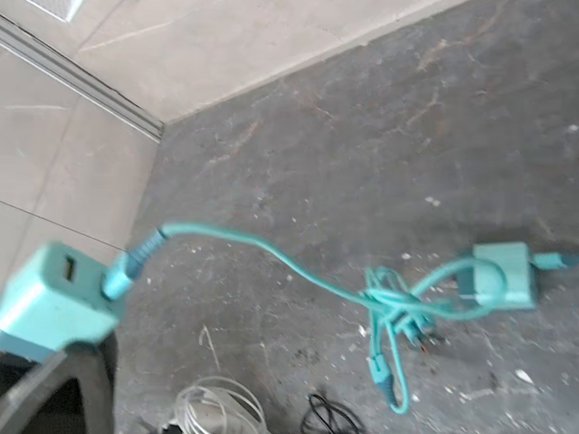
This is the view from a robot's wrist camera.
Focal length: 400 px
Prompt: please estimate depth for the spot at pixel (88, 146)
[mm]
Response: 826

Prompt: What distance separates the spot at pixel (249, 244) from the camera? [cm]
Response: 53

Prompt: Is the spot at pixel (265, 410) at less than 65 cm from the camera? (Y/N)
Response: Y

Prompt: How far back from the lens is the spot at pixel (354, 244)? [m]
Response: 0.42

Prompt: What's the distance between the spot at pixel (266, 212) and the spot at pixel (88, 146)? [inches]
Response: 21

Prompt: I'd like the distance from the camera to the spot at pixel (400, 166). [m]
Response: 0.42

